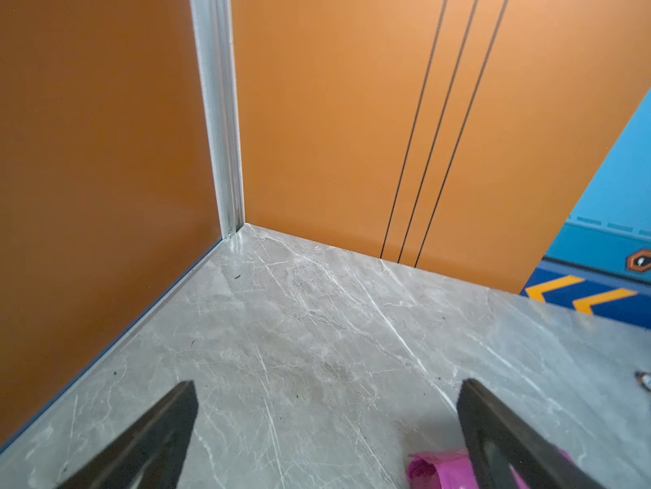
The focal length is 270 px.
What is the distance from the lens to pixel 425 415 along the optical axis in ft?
1.09

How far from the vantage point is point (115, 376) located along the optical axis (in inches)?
13.11

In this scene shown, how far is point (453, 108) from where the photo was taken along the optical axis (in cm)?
41.6

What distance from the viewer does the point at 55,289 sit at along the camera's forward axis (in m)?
0.32

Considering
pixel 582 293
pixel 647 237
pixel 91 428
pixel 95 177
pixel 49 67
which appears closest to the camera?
pixel 49 67

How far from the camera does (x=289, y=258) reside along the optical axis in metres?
0.53

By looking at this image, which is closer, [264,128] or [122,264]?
[122,264]

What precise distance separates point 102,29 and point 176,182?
20.3cm

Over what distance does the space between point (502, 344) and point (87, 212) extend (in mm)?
601

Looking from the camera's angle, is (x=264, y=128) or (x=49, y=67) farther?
(x=264, y=128)

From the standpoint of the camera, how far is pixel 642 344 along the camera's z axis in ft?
1.48

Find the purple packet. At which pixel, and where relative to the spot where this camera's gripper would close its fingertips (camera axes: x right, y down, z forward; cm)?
(442,470), offset (9.8, 12.7, 13.6)

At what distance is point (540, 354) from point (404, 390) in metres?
0.24

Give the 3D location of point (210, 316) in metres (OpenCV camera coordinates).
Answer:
(-0.172, 0.100, 0.412)

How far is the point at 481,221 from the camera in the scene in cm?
48.8

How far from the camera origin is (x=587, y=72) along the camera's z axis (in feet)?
1.16

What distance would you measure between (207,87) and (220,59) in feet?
0.15

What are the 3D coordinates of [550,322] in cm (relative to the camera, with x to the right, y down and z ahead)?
(38.9, 12.6, 47.0)
